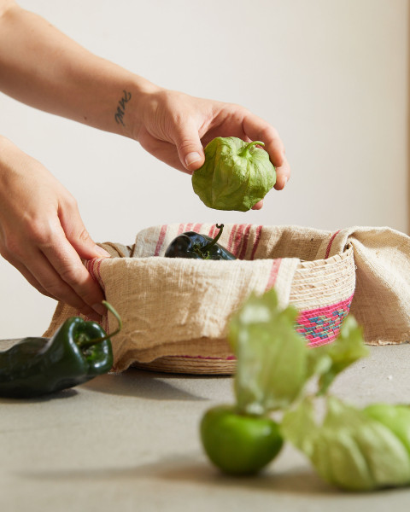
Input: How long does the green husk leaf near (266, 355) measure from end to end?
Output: 2.9 inches end to end.
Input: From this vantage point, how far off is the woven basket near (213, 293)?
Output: 32.2 inches or so.
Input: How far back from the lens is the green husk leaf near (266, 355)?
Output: Maybe 24.5 inches.
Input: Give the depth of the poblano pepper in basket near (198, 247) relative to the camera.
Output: Approximately 37.3 inches.
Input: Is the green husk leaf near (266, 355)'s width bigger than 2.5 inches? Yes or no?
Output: No
